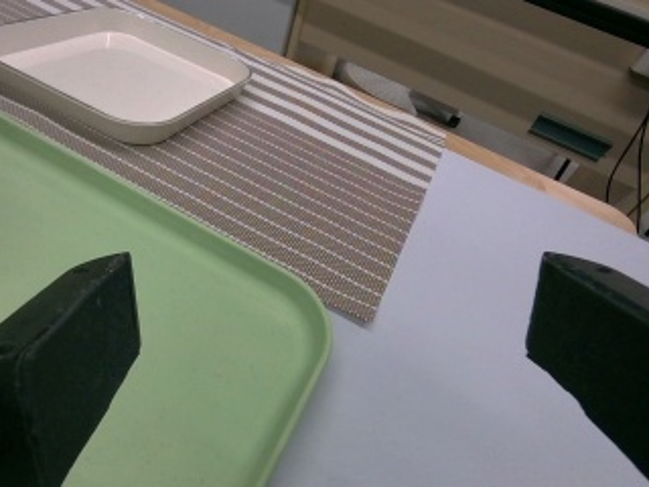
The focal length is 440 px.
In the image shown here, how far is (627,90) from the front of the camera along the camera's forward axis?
1.175 meters

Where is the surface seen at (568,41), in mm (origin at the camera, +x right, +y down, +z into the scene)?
(623, -517, 1163)

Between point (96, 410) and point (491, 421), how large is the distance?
0.570 ft

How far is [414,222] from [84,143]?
0.689ft

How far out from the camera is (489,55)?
4.112ft

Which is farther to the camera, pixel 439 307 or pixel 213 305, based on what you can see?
pixel 439 307

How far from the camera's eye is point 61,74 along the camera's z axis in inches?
11.57

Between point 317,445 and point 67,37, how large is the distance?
1.157ft

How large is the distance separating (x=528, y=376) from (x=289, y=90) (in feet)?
0.954

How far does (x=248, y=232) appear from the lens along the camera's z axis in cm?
23.7

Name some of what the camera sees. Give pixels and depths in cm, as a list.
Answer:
- pale blue table cover [475,305]: 25.3 cm

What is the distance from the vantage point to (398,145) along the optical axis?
372mm

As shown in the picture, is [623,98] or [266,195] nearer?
[266,195]

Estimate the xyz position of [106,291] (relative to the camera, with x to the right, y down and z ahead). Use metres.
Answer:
(-0.040, 0.009, 0.079)

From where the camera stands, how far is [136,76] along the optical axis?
1.062 feet

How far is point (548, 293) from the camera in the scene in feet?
0.279

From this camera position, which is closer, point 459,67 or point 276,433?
point 276,433

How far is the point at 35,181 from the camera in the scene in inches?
8.33
